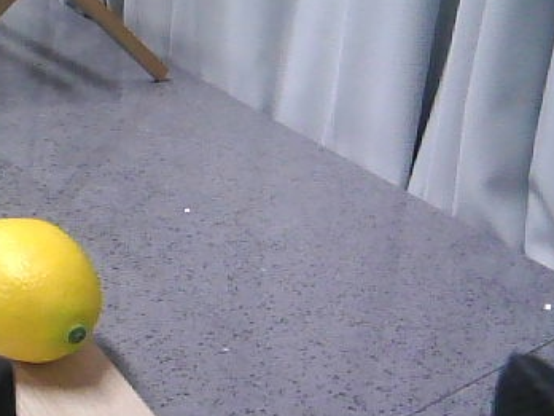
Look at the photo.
Along the camera's viewing axis, the yellow lemon is 0.356 meters out.
To line the gripper up with the yellow lemon, it needs to move 0.108 meters left.
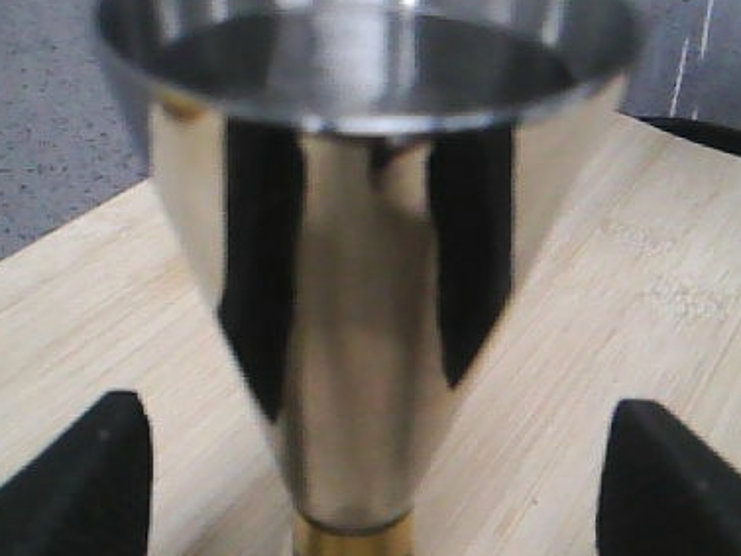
Along the camera's viewing axis, the pouring lip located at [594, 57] is 0.087 meters out.
To line the gripper up with the pouring lip, it needs to move 0.019 meters right.
